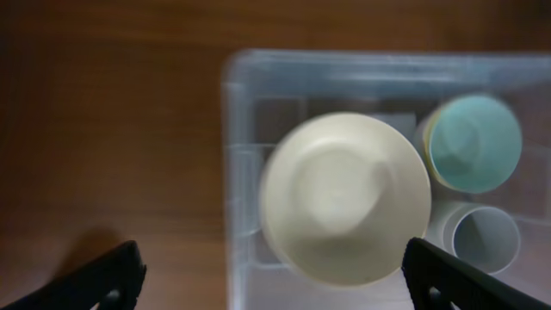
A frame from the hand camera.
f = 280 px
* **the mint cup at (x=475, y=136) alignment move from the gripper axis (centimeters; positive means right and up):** 28.6, -7.8
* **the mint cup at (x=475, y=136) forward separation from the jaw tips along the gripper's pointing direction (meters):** 0.300
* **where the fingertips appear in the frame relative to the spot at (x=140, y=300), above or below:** above
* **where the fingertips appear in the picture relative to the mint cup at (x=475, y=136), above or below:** below
